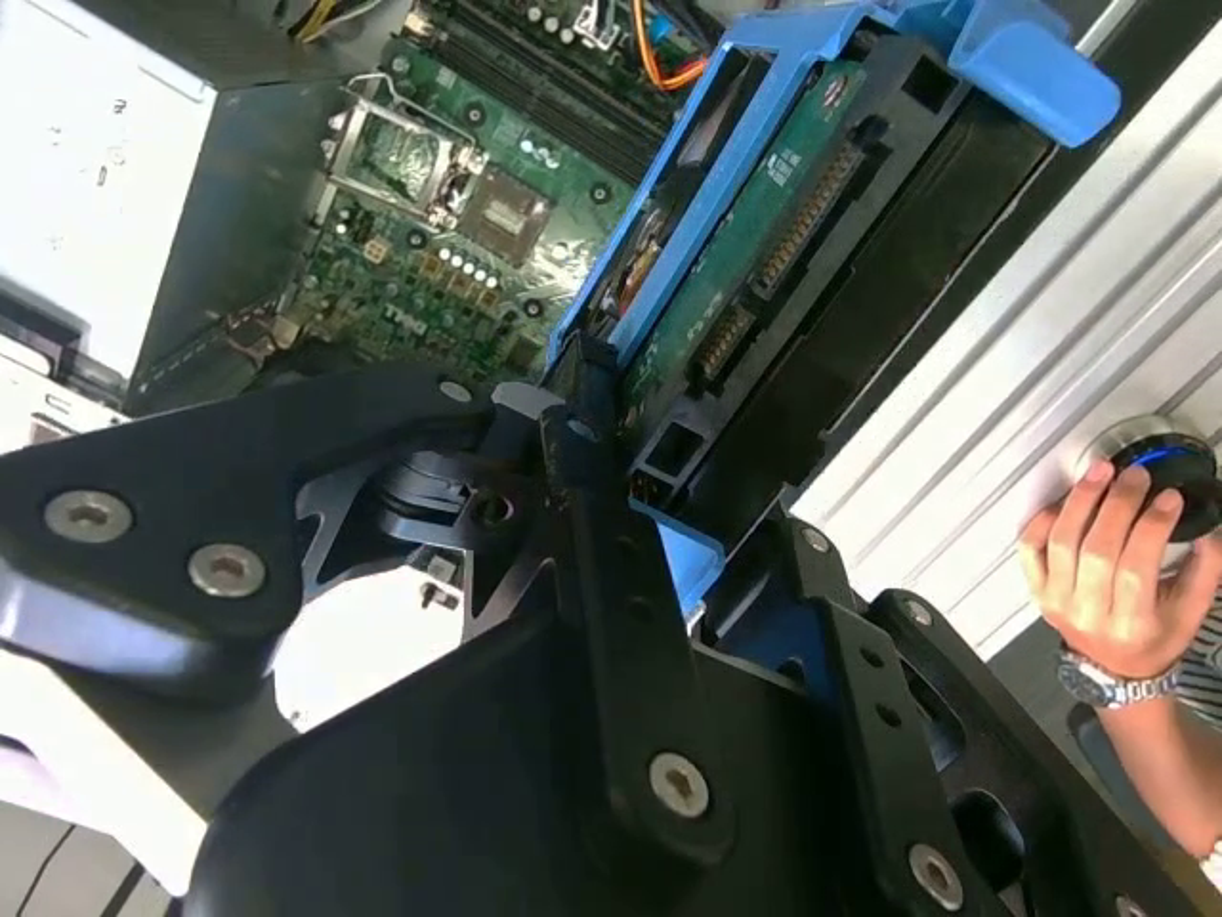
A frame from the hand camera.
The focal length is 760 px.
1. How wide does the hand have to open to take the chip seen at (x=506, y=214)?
41 mm
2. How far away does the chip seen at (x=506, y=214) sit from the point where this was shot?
410 mm
